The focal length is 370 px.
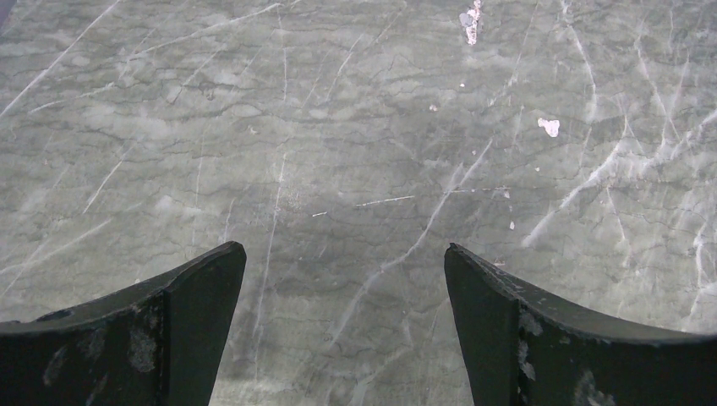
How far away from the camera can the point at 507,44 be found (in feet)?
0.697

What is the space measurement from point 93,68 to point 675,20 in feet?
1.133

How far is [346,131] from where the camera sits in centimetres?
19.5

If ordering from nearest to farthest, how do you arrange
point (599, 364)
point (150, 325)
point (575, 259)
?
point (599, 364), point (150, 325), point (575, 259)

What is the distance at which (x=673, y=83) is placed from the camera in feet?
0.671

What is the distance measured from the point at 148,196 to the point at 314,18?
0.139 metres

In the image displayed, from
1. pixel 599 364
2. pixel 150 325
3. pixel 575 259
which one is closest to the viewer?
pixel 599 364

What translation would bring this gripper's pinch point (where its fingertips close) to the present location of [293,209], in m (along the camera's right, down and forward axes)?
(-0.025, -0.015, 0.032)

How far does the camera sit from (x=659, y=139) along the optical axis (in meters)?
0.193

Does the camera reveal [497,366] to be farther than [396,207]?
No

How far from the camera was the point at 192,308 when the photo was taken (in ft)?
0.337

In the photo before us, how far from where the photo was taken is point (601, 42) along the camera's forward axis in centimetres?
21.3

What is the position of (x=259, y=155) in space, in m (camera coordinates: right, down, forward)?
(-0.051, -0.026, 0.191)

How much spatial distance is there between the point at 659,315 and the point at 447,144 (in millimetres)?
126

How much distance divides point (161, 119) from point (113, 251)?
0.240 ft

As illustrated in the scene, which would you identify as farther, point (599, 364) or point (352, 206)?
point (352, 206)

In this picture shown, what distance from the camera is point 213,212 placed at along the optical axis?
0.181 meters

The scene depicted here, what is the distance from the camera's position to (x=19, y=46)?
21.2 centimetres

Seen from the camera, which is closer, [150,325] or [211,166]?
[150,325]

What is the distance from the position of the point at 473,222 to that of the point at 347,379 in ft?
0.308

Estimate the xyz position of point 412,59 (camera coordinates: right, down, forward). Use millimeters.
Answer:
(31, -84, 209)

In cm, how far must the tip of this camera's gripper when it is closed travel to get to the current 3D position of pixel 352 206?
3.7

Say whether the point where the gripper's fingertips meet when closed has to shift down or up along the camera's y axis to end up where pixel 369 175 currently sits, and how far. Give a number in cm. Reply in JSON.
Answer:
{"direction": "up", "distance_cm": 3.3}

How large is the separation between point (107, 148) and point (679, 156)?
30.2 centimetres

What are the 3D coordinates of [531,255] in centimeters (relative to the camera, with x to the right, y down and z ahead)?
(8.3, 2.4, 17.4)

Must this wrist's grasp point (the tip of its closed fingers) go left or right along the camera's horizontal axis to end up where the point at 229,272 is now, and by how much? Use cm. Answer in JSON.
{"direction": "left", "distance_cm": 4.0}

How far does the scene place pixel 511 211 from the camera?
181mm
